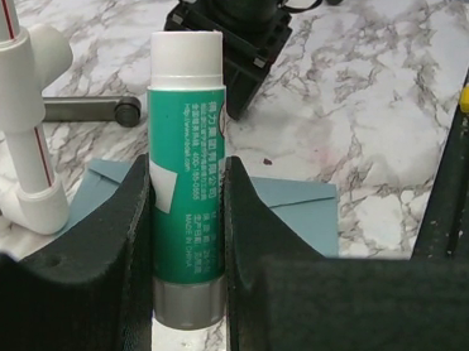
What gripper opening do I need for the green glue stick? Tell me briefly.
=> I'd estimate 17 mm.
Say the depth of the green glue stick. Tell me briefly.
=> The depth is 117 mm.
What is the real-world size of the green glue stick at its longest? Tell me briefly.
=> Looks like 73 mm.
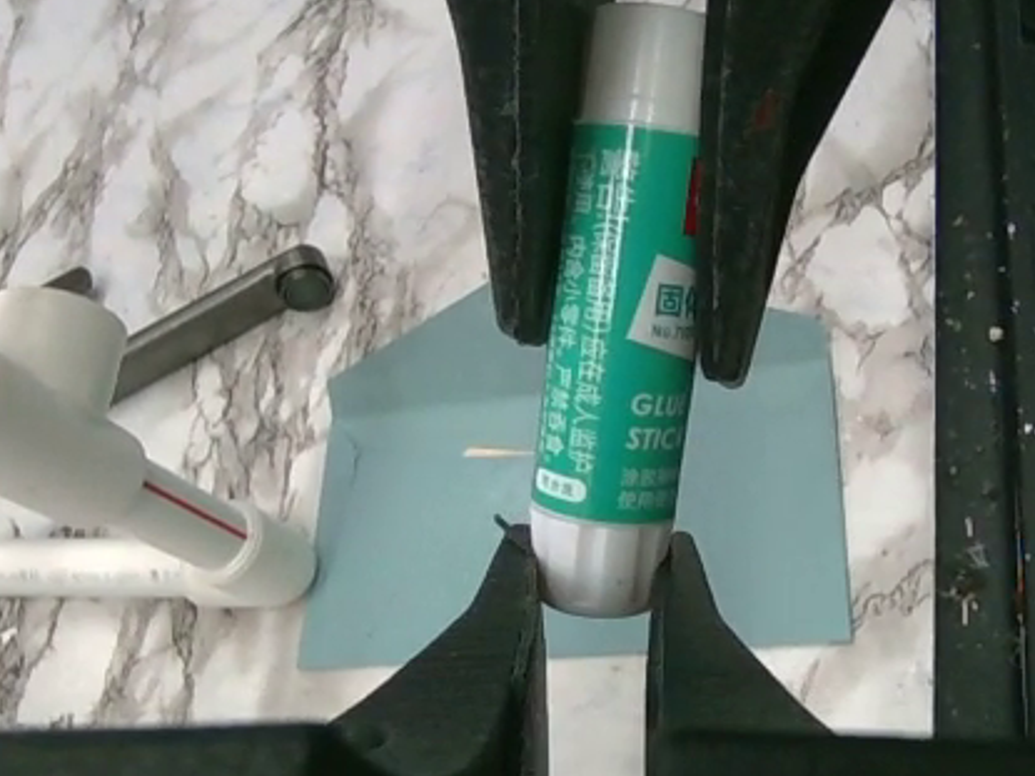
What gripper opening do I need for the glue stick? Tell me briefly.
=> I'd estimate 17 mm.
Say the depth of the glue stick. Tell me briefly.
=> The depth is 115 mm.
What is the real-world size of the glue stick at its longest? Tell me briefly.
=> Looks like 74 mm.
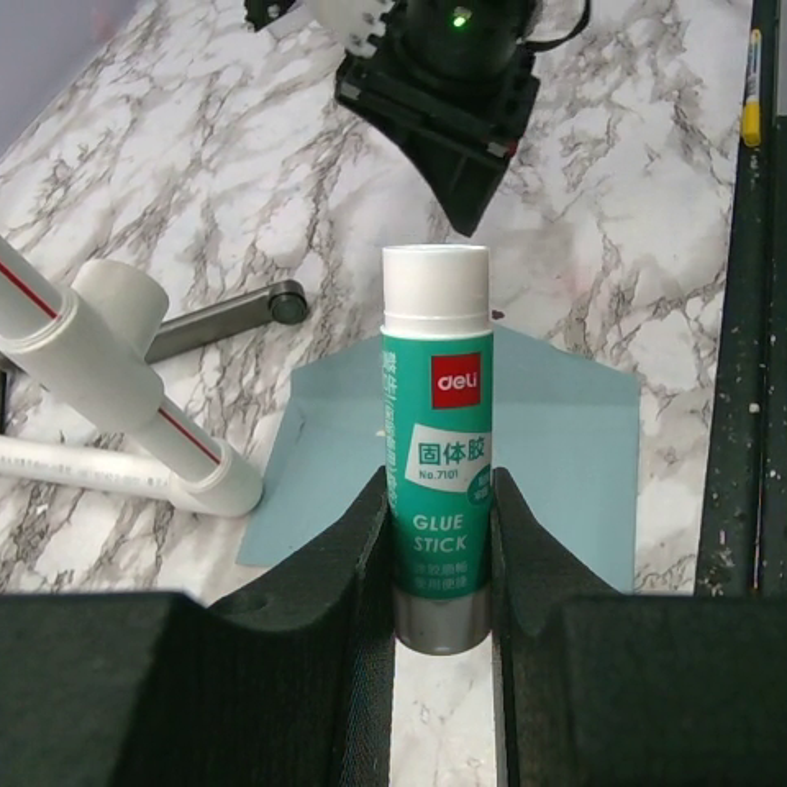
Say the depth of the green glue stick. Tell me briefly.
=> The depth is 105 mm.
